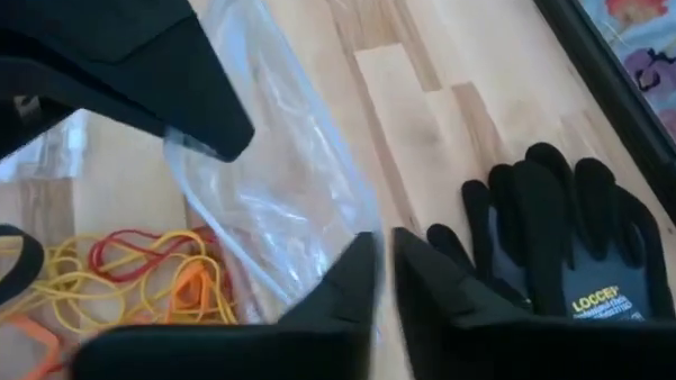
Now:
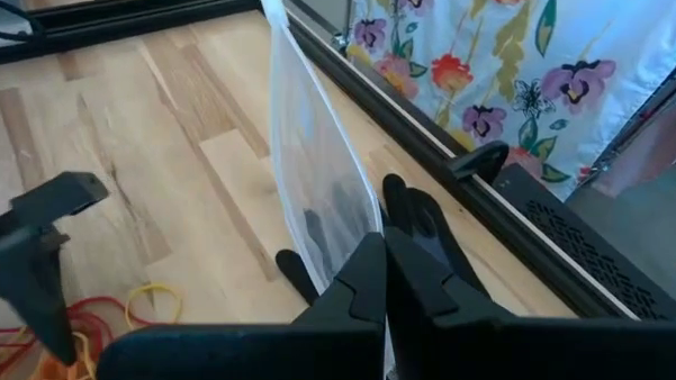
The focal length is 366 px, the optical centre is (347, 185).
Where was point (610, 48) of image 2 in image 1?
out of view
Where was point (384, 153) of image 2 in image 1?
[582, 123]
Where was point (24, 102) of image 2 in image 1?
out of view
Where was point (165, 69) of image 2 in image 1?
out of view
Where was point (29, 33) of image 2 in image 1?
out of view
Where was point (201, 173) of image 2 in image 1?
[353, 95]
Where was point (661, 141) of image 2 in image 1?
out of view
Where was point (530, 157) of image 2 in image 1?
out of view
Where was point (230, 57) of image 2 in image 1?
out of view
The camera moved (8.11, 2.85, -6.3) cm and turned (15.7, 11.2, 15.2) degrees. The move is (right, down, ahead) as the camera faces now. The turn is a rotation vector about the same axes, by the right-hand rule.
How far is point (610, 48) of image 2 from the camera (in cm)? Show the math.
Same point in image 1: out of view, so can't triangulate
Depth by eye ≈ 85.3 cm
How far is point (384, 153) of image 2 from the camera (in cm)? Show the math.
Same point in image 1: (582, 123)
Lens distortion: small
Corrected for the turn = (582, 123) rotated by (-15.7, -11.2, -15.2) degrees = (479, 180)
Parallax in x = 479 − 384 = 95 px
Pixels from centre = 479 − 347 = 132 px
Depth = (focal length × move right − pixels from centre × move ahead) / parallax = (366 × 8.11 − 132 × (-6.3)) / 95 = (2968.26 − (-831.6)) / 95 = 3799.86 / 95 = 40.0 cm
